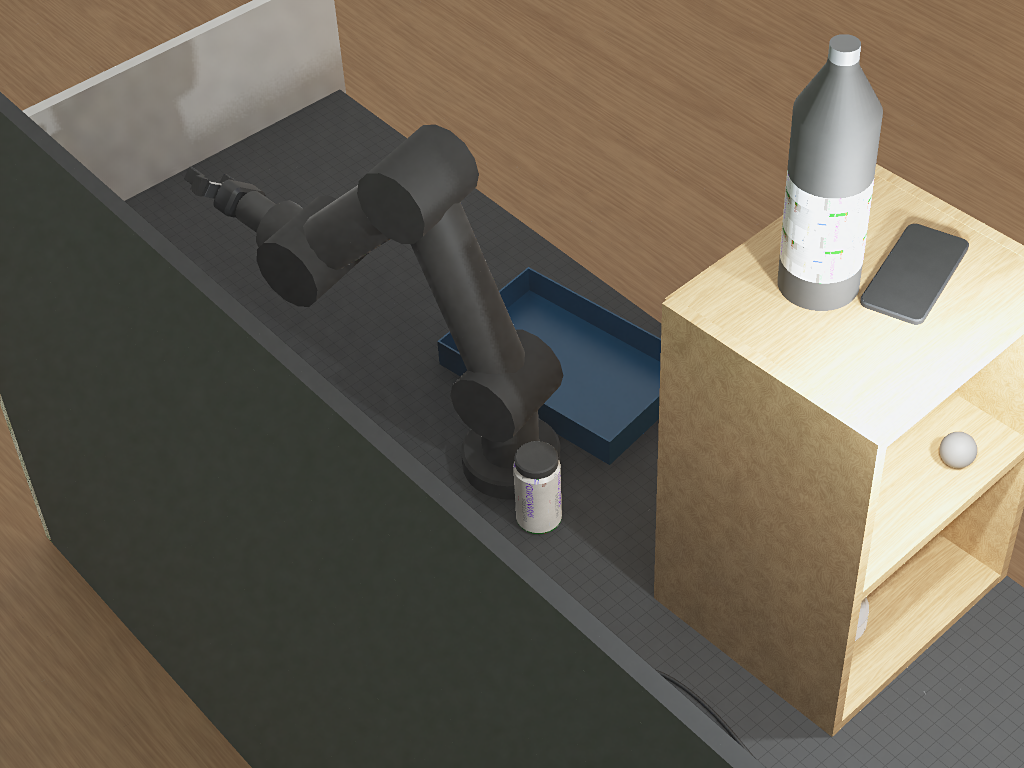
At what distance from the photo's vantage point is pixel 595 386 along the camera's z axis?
8.412ft

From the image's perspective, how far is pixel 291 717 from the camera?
253.0 cm

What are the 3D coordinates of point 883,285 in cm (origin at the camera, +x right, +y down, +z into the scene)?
(39.8, -10.5, 192.7)

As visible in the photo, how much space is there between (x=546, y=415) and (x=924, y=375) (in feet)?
2.479

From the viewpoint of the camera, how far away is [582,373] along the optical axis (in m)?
2.583

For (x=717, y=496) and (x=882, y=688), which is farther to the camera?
(x=882, y=688)

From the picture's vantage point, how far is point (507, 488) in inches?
94.68

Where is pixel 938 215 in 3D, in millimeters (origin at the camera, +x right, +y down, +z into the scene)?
(478, -189, 2016)

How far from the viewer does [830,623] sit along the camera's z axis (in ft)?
6.613

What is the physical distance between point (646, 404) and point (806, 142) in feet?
2.673

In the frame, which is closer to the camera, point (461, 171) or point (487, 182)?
point (461, 171)

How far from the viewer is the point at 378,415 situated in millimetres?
2545

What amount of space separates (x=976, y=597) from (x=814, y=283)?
0.592 m

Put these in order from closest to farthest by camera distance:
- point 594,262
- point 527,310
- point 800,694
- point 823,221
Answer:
point 823,221 → point 800,694 → point 527,310 → point 594,262

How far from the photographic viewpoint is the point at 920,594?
2.269m

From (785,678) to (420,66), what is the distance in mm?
2370

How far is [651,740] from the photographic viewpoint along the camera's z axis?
5.250ft
